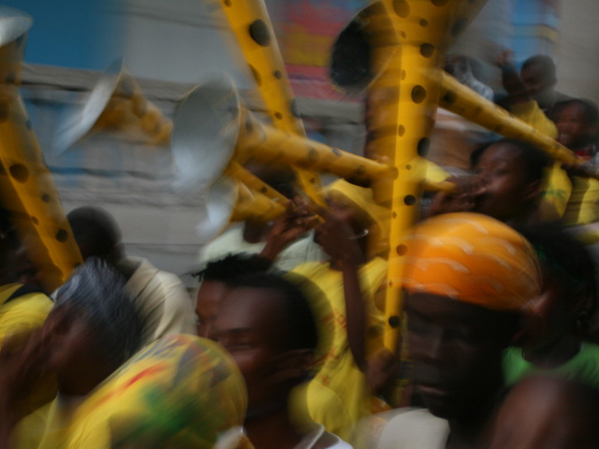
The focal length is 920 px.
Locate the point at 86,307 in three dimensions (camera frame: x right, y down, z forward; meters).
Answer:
(-0.56, 0.22, 2.43)

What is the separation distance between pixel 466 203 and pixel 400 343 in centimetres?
66

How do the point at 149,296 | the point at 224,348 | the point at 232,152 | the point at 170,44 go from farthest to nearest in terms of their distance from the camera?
1. the point at 170,44
2. the point at 149,296
3. the point at 232,152
4. the point at 224,348

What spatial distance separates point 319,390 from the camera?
299 cm

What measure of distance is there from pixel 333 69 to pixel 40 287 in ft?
4.44

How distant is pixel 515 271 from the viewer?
1.86 meters

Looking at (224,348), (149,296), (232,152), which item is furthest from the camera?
(149,296)

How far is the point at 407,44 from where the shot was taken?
3.00 meters

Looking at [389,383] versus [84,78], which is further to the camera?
[84,78]

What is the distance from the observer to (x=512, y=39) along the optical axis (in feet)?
26.5

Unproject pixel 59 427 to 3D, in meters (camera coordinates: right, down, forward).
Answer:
(-0.63, 0.53, 2.44)

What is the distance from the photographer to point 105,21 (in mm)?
6954

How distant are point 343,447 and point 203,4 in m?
5.63

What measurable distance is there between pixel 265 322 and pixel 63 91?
4012mm

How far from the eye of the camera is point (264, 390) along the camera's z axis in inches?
87.0

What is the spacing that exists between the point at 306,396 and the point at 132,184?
3359 millimetres

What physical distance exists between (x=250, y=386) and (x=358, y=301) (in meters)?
0.95

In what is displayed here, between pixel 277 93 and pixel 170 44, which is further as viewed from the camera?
pixel 170 44

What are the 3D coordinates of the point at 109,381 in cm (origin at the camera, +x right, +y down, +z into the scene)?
(-39, 32, 191)

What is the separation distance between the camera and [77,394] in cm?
240

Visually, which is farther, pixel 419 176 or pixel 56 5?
pixel 56 5

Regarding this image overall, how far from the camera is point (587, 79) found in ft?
26.7

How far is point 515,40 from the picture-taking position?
810cm
